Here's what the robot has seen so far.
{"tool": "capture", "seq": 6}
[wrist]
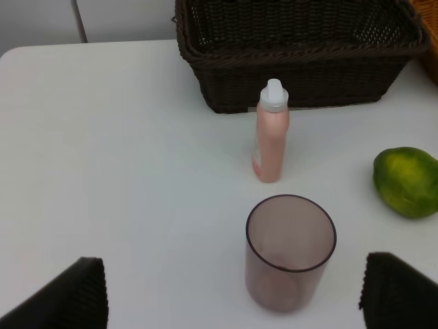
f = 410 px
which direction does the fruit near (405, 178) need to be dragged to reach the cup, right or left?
Left.
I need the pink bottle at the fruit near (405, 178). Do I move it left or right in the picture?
Right.
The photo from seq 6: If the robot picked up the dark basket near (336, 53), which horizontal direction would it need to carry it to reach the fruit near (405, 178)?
Right.
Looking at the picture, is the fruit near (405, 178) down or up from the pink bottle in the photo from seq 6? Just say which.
Down.
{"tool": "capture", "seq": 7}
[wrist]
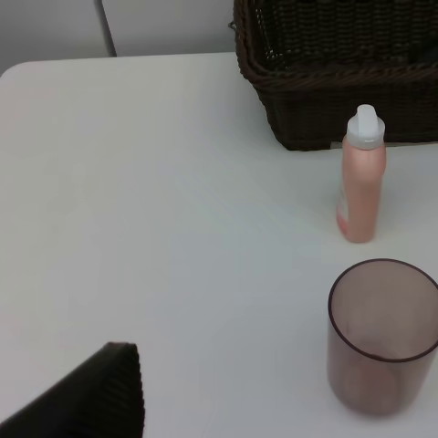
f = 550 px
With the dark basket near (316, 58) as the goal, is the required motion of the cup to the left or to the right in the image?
Left.
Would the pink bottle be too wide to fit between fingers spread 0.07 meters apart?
No.
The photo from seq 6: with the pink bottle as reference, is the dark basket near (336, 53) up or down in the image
Up.
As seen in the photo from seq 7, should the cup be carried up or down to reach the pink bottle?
Up.
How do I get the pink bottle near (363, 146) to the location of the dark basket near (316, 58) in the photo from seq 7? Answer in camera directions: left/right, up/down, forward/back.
Left 0.026 meters; up 0.128 meters; forward 0.217 meters.
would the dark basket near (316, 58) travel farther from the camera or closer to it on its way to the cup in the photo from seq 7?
Closer.
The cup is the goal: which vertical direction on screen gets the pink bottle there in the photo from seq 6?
Down.
